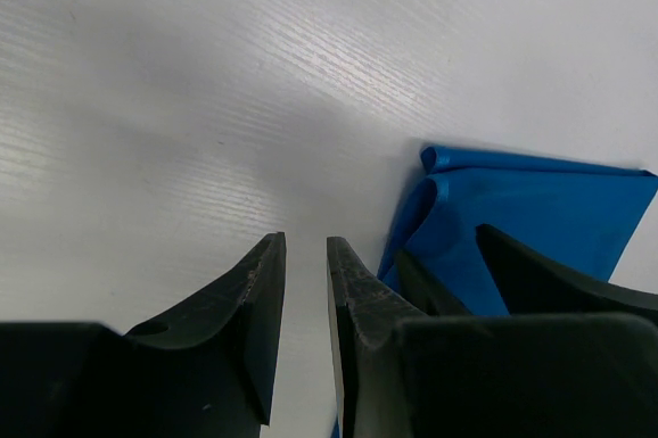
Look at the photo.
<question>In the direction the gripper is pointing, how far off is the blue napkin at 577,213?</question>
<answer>approximately 11.7 centimeters</answer>
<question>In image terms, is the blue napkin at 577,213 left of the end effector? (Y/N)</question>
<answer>N</answer>
